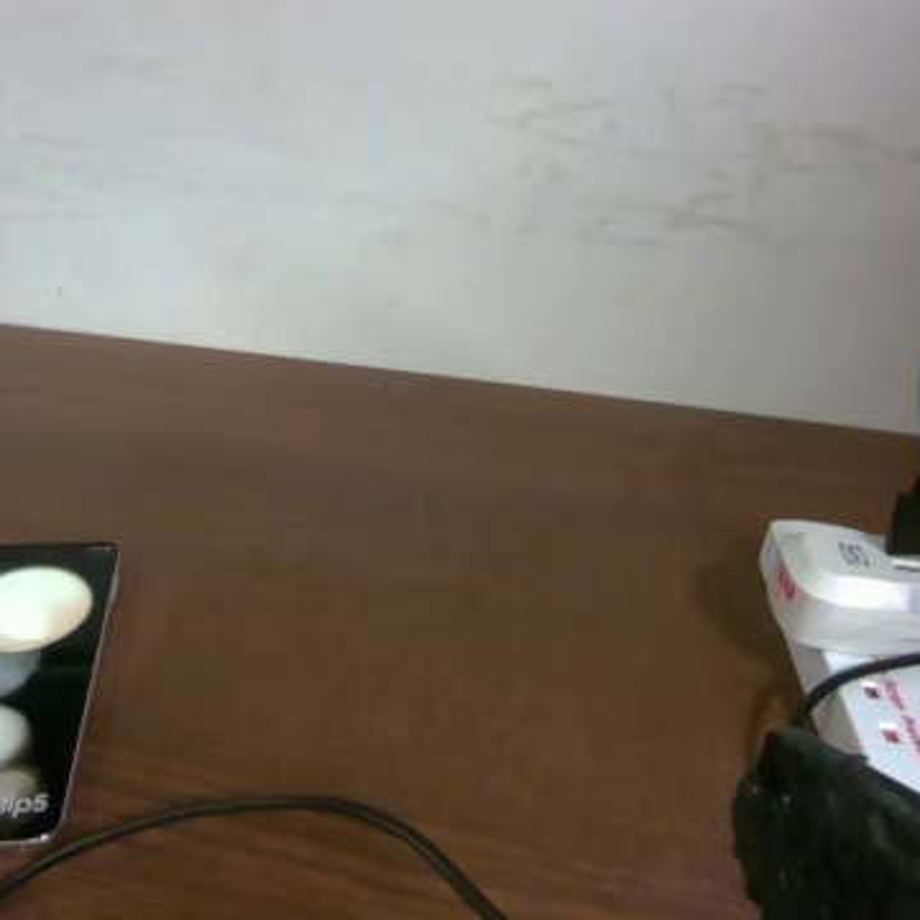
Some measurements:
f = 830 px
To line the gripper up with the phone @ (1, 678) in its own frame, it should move 15 cm to the left and 15 cm down.
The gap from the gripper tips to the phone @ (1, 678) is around 28 cm.
